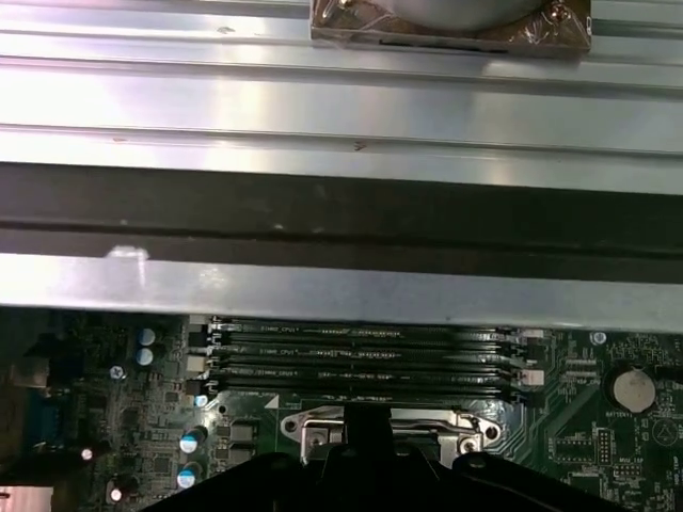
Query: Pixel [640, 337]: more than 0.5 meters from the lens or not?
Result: no
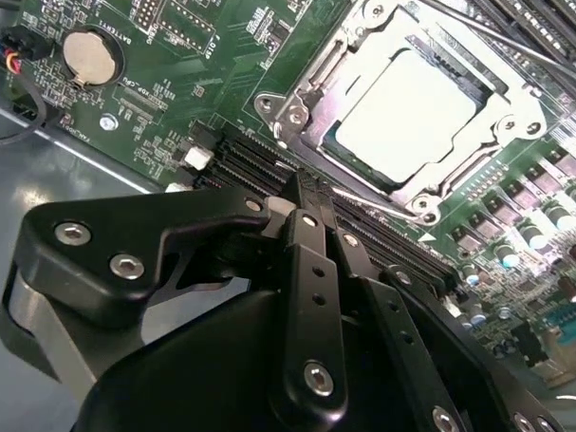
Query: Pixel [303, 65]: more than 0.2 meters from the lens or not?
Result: no
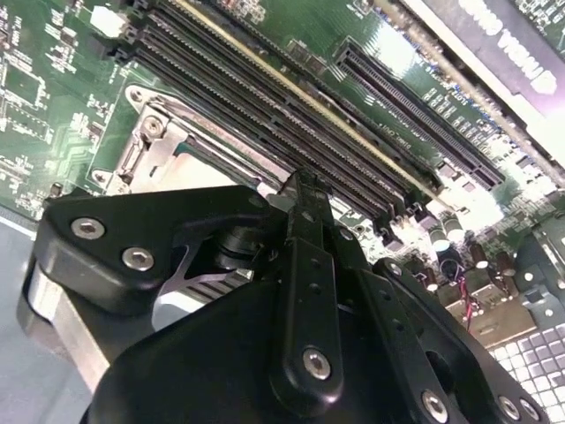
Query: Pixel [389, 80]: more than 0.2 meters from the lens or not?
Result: no
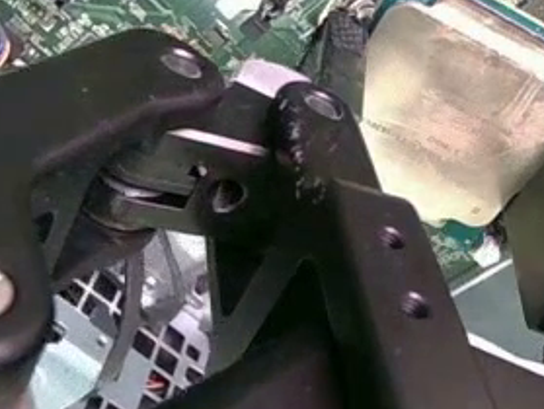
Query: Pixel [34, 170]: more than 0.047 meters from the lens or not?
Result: yes
